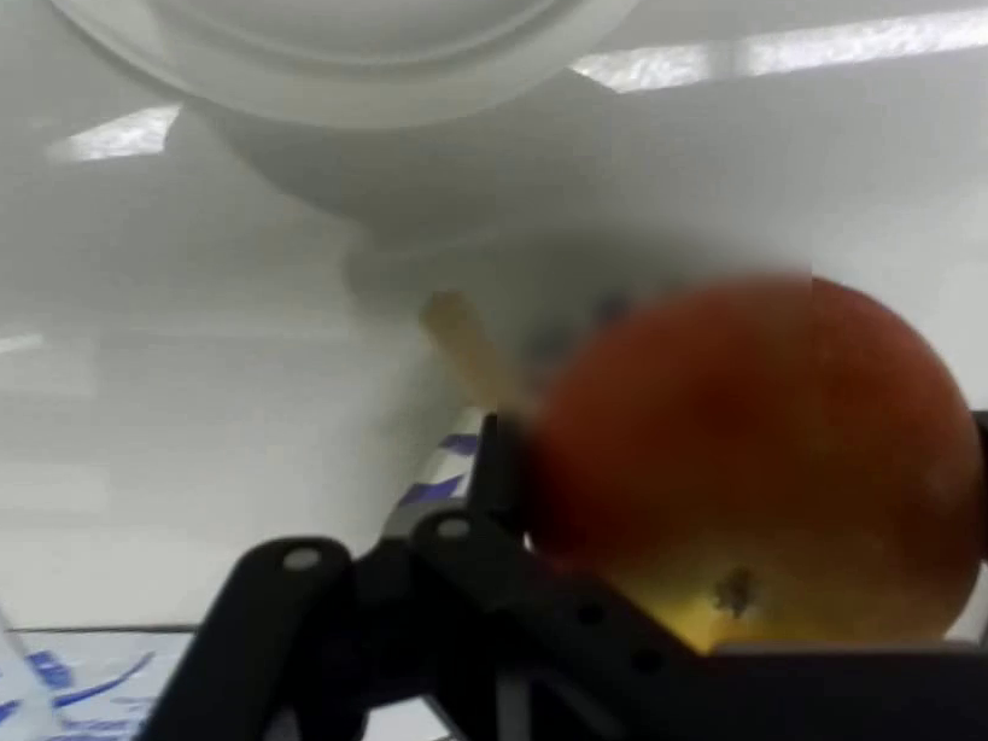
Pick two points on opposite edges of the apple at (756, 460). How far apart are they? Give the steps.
Real size ≈ 6.9 cm
Edges: (532, 469), (979, 453)
Size in the image = sqrt((979 - 532)^2 + (469 - 453)^2) = 447 px
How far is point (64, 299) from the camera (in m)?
0.191
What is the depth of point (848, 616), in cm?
12.6
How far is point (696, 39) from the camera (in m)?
0.205
